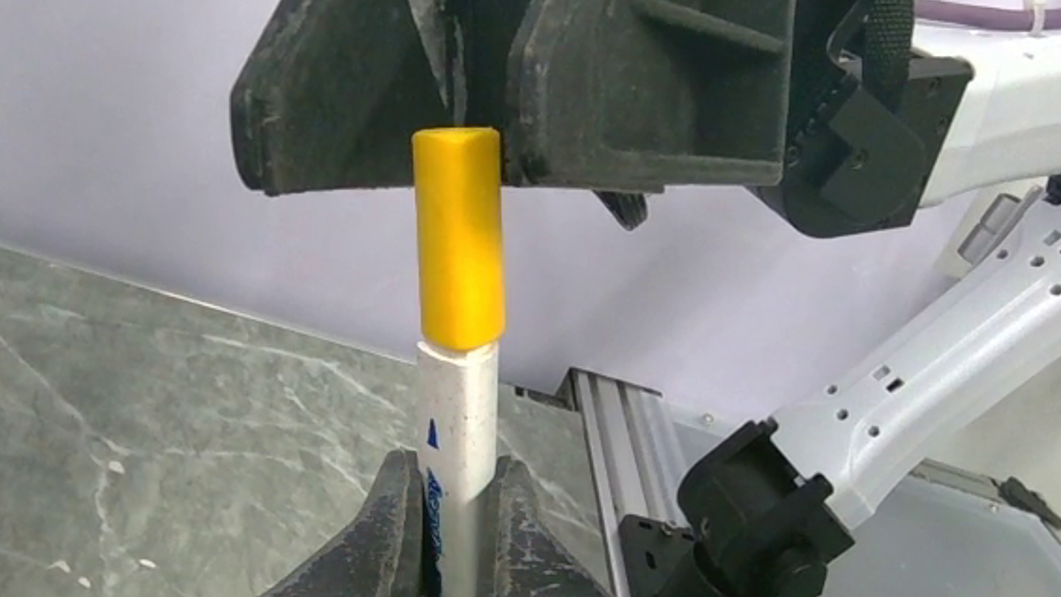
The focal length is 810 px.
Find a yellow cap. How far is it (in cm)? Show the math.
Location: (453, 151)
Endpoints: (456, 128), (462, 349)
Span in the image = √((462 - 456)² + (349 - 128)²) = 221 px
Real span ≈ 3.0 cm
Depth = focal length · real span / span in the image = 810 · 3.0 / 221 = 11.0 cm
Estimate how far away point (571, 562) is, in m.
0.094
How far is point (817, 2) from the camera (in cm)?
24.8
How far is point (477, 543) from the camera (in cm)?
10.0
